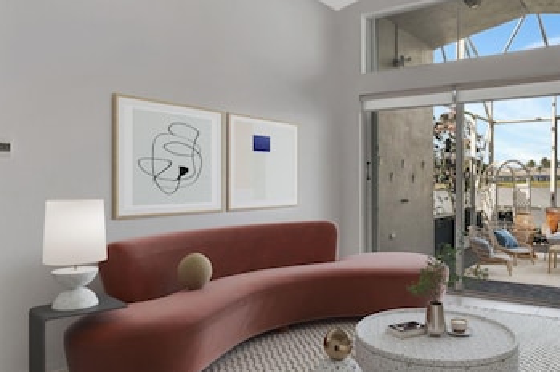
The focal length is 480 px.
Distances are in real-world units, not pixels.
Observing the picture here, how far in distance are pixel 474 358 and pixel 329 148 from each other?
3.93 metres

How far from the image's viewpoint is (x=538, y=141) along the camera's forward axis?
16.4 feet

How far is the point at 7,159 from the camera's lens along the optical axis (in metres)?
3.50

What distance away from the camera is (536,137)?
5012mm

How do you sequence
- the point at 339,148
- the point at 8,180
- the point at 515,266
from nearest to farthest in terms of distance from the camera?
the point at 8,180 < the point at 515,266 < the point at 339,148

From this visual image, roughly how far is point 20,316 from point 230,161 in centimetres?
215

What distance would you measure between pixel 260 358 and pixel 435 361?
58.4 inches

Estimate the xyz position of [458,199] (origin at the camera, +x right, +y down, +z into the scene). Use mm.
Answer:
(2161, 165, 5542)

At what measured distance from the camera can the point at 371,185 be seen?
20.6 feet

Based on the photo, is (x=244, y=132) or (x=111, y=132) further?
(x=244, y=132)

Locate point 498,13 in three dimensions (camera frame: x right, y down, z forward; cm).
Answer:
(249, -197, 511)

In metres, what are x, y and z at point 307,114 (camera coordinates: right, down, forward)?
(0.36, -0.88, 5.91)

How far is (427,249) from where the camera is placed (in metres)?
5.99

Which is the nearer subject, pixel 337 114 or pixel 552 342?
pixel 552 342

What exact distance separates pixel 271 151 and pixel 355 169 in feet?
4.66

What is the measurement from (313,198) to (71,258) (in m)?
3.45

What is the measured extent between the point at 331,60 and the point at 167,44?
101 inches

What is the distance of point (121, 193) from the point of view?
13.4 feet

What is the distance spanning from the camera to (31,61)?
3592 mm

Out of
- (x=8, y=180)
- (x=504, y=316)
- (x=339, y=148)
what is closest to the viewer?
(x=8, y=180)

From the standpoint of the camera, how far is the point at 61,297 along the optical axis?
309 centimetres

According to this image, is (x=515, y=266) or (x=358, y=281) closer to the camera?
(x=358, y=281)

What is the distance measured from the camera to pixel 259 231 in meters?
4.77
